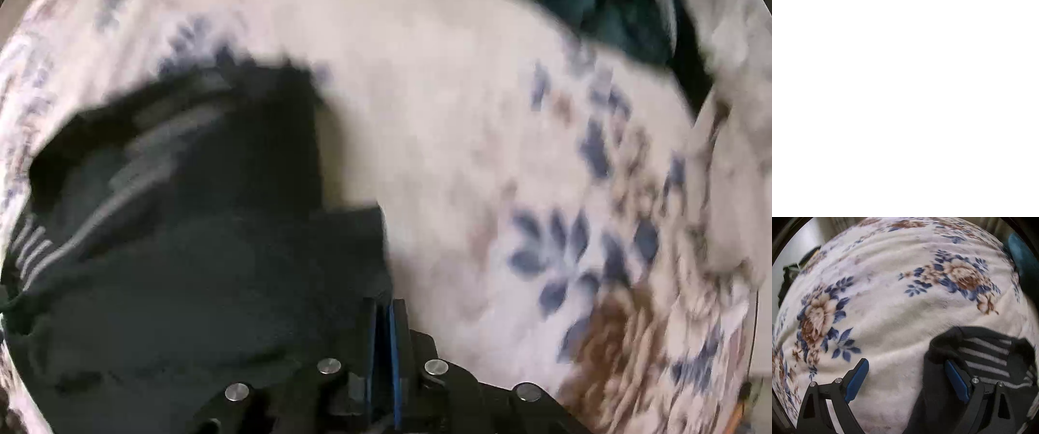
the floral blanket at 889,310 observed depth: 6 in
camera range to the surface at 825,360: 5 in
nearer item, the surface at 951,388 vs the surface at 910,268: the surface at 951,388
